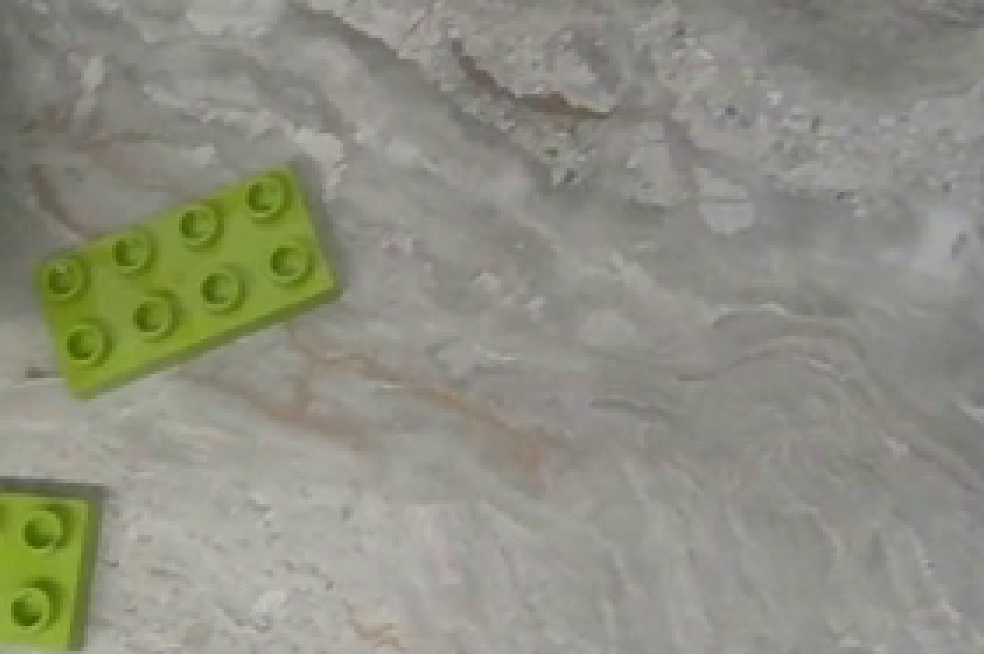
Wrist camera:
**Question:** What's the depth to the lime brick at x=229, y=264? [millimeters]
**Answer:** About 303 mm from the camera.

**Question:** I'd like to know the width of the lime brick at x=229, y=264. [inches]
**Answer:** Something like 1.3 in.

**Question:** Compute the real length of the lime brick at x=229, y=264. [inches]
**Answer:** That's around 2.5 in.

